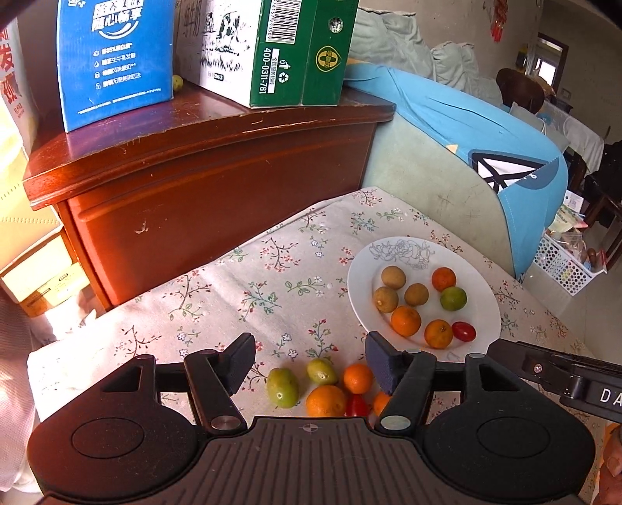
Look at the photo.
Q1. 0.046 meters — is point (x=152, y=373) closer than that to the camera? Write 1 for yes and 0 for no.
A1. 0

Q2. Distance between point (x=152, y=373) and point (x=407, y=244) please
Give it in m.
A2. Close to 0.364 meters.

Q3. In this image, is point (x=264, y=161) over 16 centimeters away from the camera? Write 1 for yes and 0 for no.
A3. 1

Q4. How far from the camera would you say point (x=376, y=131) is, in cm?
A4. I'd estimate 45.4 centimeters.

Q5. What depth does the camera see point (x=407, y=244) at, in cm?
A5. Roughly 38.6 centimeters.

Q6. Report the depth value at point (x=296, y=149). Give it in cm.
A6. Depth: 33.6 centimeters.

